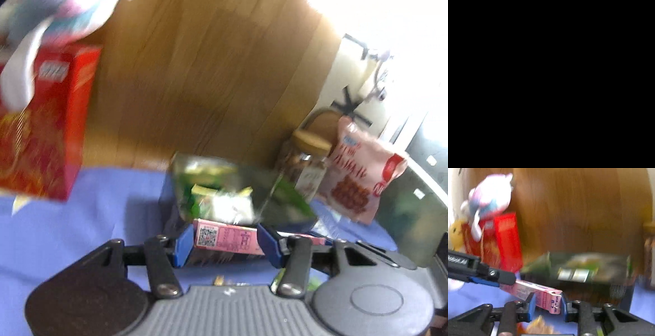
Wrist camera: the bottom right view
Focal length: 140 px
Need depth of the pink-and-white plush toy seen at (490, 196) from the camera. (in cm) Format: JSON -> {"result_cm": 34.8}
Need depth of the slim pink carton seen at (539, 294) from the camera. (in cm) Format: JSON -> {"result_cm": 14.7}
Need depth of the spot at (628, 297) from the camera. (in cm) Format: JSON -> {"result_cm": 17.8}
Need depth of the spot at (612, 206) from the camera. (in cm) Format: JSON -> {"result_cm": 33.2}
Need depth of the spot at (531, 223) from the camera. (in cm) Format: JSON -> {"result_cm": 46.1}
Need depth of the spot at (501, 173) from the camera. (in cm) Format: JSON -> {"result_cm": 43.8}
